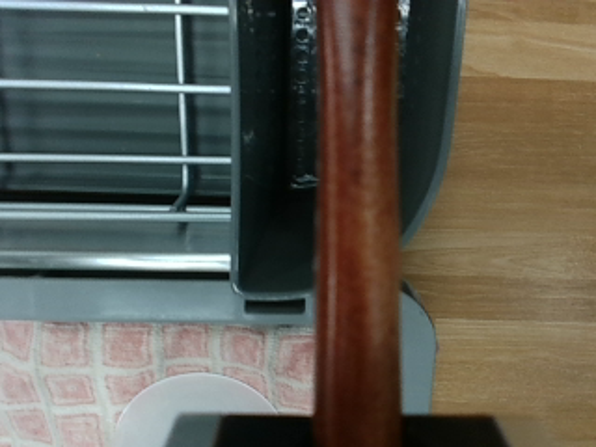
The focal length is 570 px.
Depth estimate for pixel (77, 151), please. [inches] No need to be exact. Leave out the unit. 10
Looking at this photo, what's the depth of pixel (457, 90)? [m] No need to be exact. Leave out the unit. 0.14
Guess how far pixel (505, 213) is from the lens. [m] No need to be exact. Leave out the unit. 0.31
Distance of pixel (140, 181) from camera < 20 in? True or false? True
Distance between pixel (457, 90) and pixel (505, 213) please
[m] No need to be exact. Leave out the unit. 0.19
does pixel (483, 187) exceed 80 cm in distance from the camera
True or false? False
